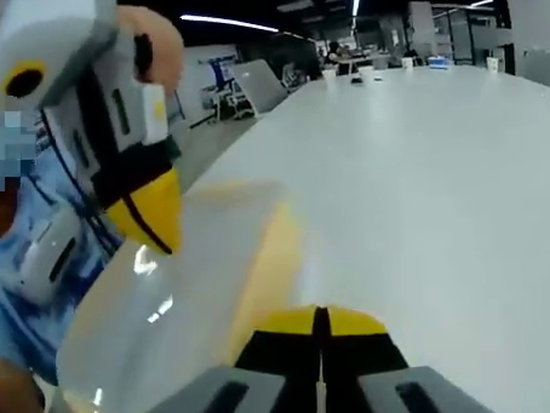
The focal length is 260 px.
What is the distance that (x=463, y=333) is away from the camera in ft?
0.379

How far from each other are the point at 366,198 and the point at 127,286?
0.319 metres

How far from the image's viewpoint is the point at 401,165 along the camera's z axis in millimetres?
317

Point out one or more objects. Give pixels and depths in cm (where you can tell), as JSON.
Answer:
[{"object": "white table", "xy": [465, 193], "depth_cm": 22.4}, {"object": "yellow latch", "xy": [271, 253]}]

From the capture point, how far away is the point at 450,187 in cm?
24.3

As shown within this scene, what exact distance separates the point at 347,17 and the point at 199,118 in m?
4.229

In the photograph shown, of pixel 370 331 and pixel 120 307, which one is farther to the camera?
pixel 120 307

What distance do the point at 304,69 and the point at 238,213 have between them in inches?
244.75

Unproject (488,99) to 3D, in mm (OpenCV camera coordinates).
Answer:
(582, -302, 477)

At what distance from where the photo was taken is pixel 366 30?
4.696 m

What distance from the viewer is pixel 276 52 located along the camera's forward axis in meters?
5.551

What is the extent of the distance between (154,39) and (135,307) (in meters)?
0.258

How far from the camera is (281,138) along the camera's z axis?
581 mm

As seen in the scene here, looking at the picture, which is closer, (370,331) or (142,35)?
(370,331)

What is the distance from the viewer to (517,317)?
99 millimetres

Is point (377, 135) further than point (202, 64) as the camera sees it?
No

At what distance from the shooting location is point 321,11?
15.824 ft

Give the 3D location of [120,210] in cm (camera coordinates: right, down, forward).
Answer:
(-9.6, 0.3, 13.6)
